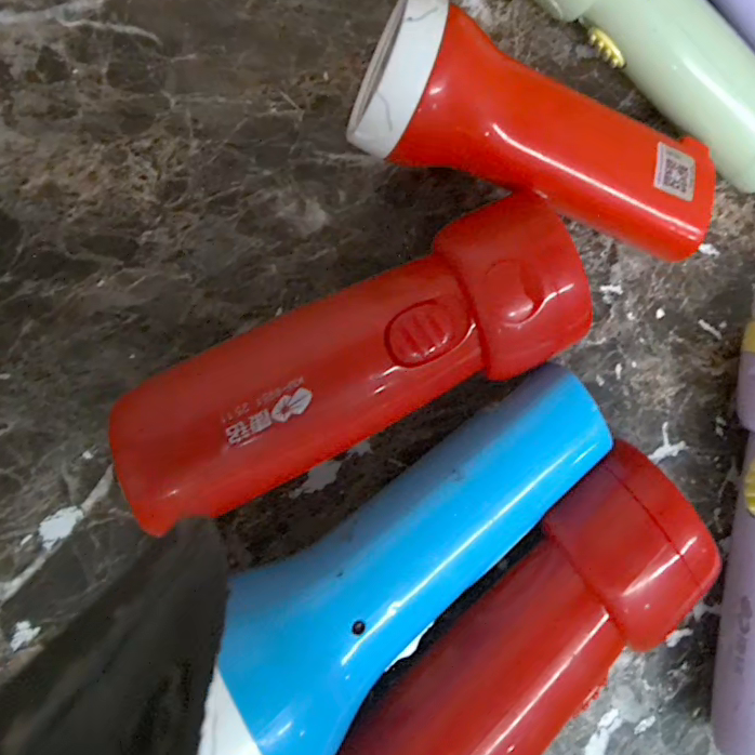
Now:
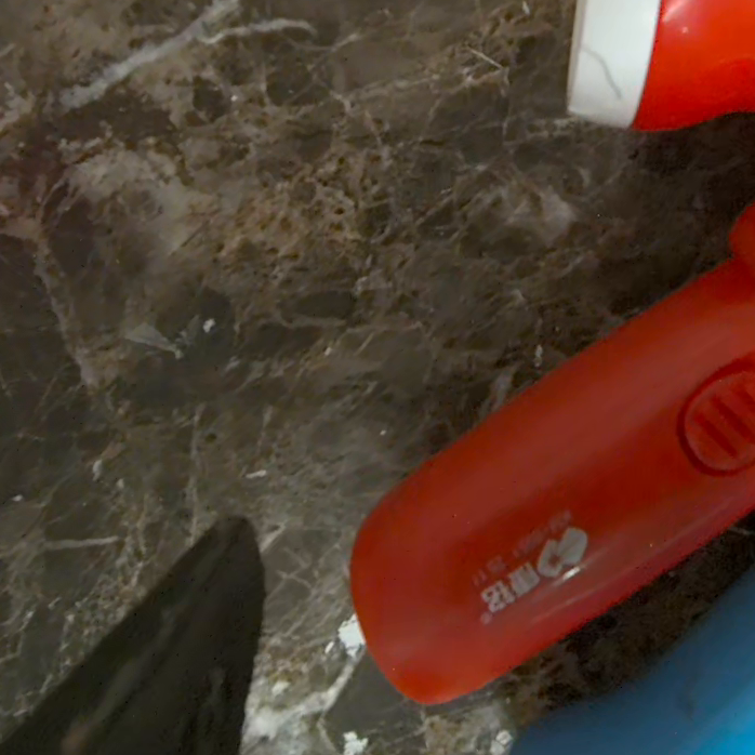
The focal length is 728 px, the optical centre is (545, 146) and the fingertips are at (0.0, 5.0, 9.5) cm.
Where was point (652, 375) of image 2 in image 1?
[373, 307]
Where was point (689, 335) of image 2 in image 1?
[402, 285]
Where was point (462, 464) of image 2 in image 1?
[222, 354]
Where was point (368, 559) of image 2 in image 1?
[132, 411]
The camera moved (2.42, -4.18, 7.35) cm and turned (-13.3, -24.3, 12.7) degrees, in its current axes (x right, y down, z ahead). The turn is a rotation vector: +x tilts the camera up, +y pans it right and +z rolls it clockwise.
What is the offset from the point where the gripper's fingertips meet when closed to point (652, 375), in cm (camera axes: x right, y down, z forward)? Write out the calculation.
Same point in image 1: (373, 307)
Lens distortion: small
Without the rotation = (373, 307) rotated by (13.3, 24.3, -12.7) degrees = (706, 133)
Shift in y = 133 - 375 = -242 px
Pixels from centre = 133 - 146 = -13 px
Depth = (focal length * move down - pixels from centre * move ahead) / shift = (728 * (-4.18) - (-13) * 7.35) / (-242) = (-3043.04 - (-95.55)) / (-242) = -2947.49 / (-242) = 12.2 cm
Right of the camera ~ 1.8 cm
Down from the camera ~ 3.6 cm
From the fingertips = (right, down, depth) - fingertips = (1.8, 3.6, 12.2) - (0.0, 5.0, 9.5) = (1.8, -1.4, 2.7) cm
Would the fingertips close on that exact spot? no
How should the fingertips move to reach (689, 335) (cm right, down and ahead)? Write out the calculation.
Same point in image 1: (402, 285)
Lens distortion: small
Without the rotation = (402, 285) rotated by (13.3, 24.3, -12.7) degrees = (729, 107)
Shift in y = 107 - 335 = -228 px
Pixels from centre = 107 - 146 = -39 px
Depth = (focal length * move down - pixels from centre * move ahead) / shift = (728 * (-4.18) - (-39) * 7.35) / (-228) = (-3043.04 - (-286.65)) / (-228) = -2756.39 / (-228) = 12.1 cm
Right of the camera = (x - centre x) * depth / focal length = (689 - 545) * 12.1 / 728 = 2.4 cm
Down from the camera = (y - centre y) * depth / focal length = (335 - 146) * 12.1 / 728 = 3.1 cm
From the fingertips = (right, down, depth) - fingertips = (2.4, 3.1, 12.1) - (0.0, 5.0, 9.5) = (2.4, -1.9, 2.6) cm
Would the fingertips close on that exact spot? no
